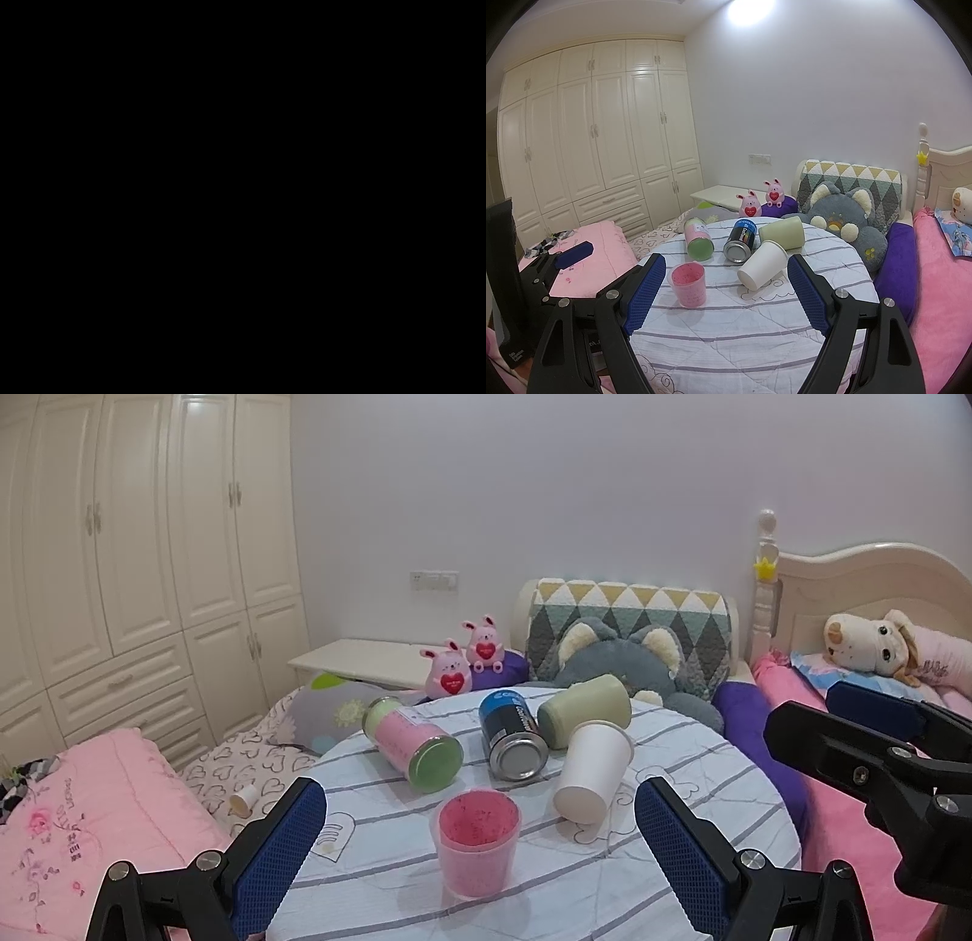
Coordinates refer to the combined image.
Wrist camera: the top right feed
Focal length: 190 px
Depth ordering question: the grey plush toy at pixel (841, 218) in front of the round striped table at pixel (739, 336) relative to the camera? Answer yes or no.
No
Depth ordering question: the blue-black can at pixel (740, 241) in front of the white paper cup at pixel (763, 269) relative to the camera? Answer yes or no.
No
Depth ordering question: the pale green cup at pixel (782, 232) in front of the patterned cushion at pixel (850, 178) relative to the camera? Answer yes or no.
Yes
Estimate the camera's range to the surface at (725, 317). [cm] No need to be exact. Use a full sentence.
The surface at (725, 317) is at a depth of 29 centimetres.
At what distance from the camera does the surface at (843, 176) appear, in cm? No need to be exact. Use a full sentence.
The depth of the surface at (843, 176) is 94 centimetres.
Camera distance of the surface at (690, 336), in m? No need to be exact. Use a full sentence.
Looking through the camera, the surface at (690, 336) is about 0.25 metres away.
